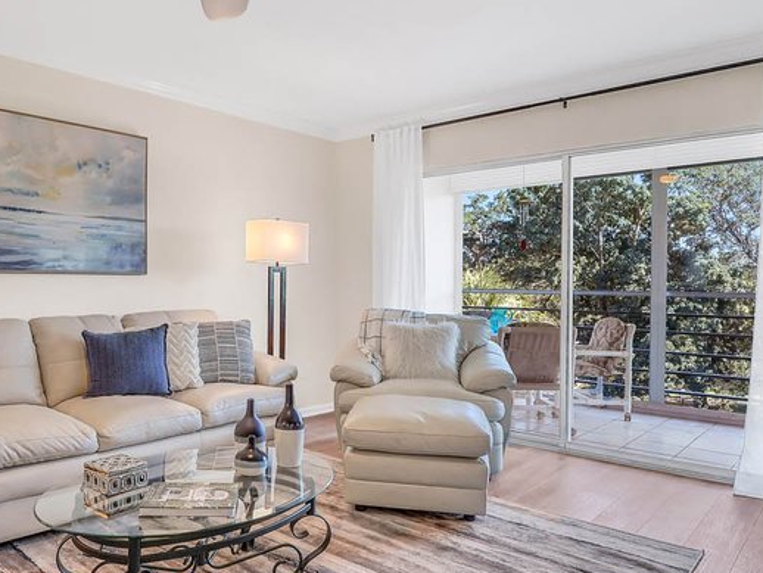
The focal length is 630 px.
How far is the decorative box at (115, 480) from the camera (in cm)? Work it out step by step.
Endpoints: (83, 477), (148, 477)
Actual size ≈ 22.7 cm
Size in the image = 148 - 83 = 65 px
Depth = focal length * actual size / size in the image = 630 * 22.7 / 65 = 220.0 cm
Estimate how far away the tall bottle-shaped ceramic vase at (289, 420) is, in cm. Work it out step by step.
Endpoints: (289, 382), (289, 469)
Actual size ≈ 36.0 cm
Size in the image = 469 - 382 = 87 px
Depth = focal length * actual size / size in the image = 630 * 36.0 / 87 = 260.7 cm
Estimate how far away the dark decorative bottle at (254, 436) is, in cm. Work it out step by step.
Endpoints: (252, 398), (252, 475)
Actual size ≈ 31.0 cm
Size in the image = 475 - 398 = 77 px
Depth = focal length * actual size / size in the image = 630 * 31.0 / 77 = 253.6 cm
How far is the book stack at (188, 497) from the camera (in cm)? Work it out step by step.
Endpoints: (142, 501), (239, 500)
Actual size ≈ 33.5 cm
Size in the image = sqrt((239 - 142)^2 + (501 - 500)^2) = 97 px
Depth = focal length * actual size / size in the image = 630 * 33.5 / 97 = 217.6 cm
